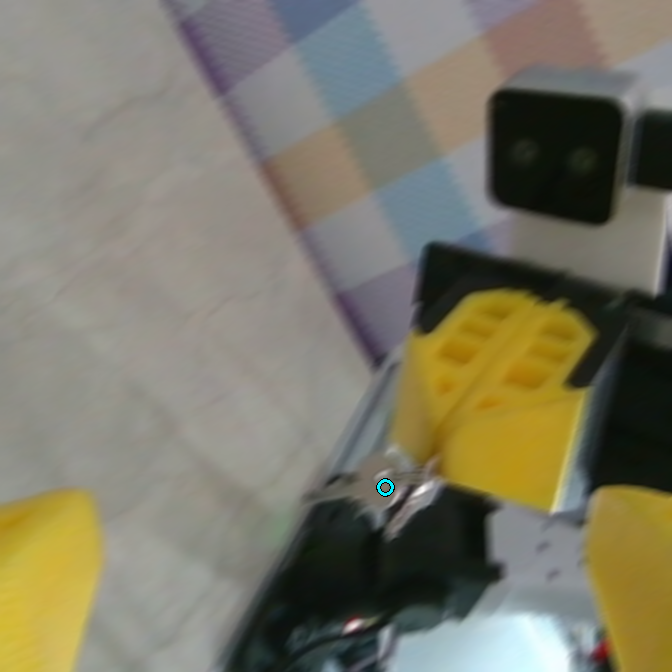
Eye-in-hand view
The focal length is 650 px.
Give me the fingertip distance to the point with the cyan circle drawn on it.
7.2 centimetres
